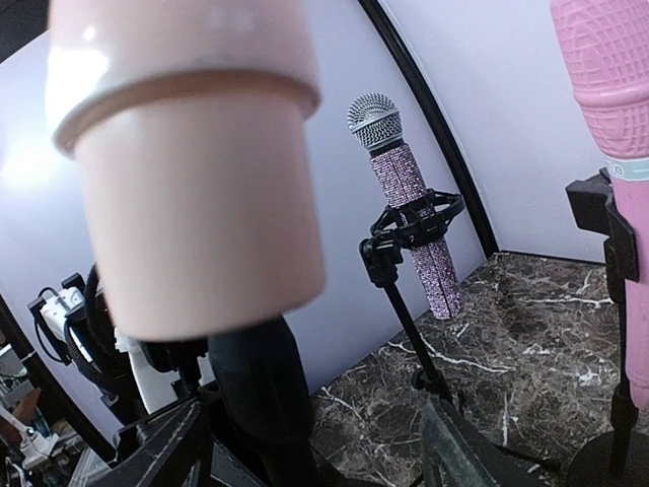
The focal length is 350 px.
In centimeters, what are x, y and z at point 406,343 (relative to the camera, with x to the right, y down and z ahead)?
(17.7, 19.3, 64.4)

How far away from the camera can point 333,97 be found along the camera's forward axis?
671 mm

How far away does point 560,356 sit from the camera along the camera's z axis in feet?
1.291

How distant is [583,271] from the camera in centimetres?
50.9

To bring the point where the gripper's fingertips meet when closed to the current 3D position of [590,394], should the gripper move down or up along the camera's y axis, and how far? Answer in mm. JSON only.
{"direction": "down", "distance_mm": 134}

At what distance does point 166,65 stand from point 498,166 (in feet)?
2.480

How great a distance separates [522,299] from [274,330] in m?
0.618

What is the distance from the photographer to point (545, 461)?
0.905ft

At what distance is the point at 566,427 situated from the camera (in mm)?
295

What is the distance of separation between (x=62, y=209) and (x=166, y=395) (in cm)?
56.2

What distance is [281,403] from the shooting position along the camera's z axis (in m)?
0.084

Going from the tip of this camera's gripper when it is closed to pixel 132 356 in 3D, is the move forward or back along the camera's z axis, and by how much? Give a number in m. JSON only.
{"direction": "forward", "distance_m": 0.056}

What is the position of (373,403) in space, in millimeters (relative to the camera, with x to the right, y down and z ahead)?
(98, 265, 535)

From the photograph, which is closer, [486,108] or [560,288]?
[560,288]

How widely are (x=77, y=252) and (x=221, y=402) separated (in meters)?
0.562

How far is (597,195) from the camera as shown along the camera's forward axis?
0.138 m

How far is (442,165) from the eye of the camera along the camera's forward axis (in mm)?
764

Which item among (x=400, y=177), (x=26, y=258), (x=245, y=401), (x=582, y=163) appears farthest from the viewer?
(x=26, y=258)

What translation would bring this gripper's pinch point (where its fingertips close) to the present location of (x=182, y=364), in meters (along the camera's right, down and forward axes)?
(-0.061, 0.003, 0.051)

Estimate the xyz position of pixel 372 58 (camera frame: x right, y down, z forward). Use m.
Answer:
(0.128, -0.414, 0.693)

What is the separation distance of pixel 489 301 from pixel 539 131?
0.337 metres

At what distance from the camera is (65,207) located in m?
0.530

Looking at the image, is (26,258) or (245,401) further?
(26,258)

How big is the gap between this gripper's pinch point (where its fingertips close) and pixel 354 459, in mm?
435

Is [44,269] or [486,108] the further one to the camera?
[486,108]

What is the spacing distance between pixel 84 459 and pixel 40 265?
0.653 meters

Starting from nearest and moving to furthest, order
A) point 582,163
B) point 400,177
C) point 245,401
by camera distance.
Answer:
1. point 245,401
2. point 400,177
3. point 582,163
